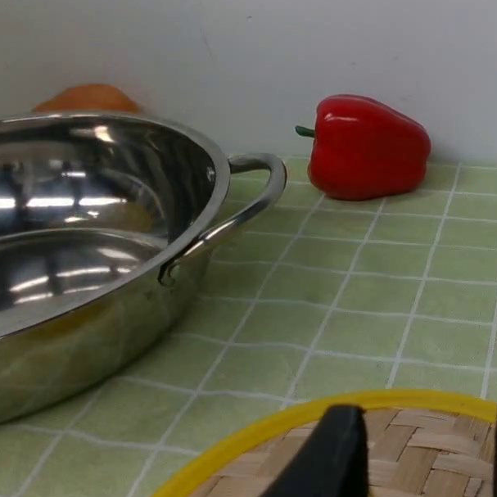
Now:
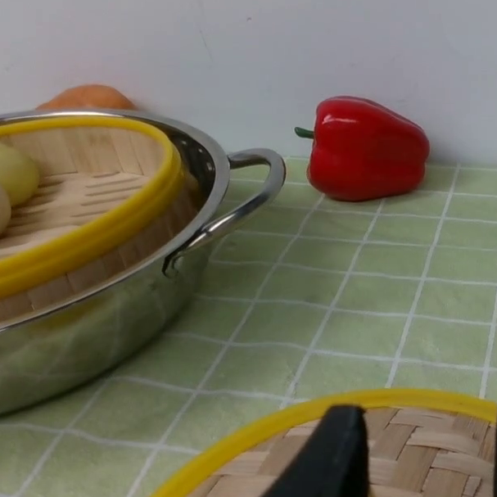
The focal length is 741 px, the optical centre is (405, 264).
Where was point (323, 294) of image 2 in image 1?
[324, 294]
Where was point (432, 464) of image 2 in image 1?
[433, 466]
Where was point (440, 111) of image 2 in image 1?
[441, 110]
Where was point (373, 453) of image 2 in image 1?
[373, 454]
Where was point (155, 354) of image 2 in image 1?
[155, 354]
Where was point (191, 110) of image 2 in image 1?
[191, 110]
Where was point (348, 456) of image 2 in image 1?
on the gripper
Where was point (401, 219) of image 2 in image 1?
[402, 218]
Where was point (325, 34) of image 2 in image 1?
[325, 33]
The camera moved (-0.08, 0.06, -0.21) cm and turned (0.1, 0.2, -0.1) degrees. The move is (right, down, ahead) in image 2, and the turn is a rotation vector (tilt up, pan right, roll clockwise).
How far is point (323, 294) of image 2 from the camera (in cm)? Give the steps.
Match in image 1: (324, 294)
Lens distortion: small
Without the rotation = (324, 294) rotated by (-0.1, -0.2, 0.1) degrees = (321, 295)
Shift in x = 321 − 323 = -2 px, too small to triangulate
Depth by eye ≈ 44.3 cm
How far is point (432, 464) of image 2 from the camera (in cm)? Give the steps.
Match in image 1: (433, 466)
Lens distortion: small
Without the rotation = (433, 466) rotated by (-0.1, -0.2, 0.1) degrees = (430, 467)
Shift in y = 467 − 464 = 3 px, too small to triangulate
Depth by eye ≈ 30.0 cm
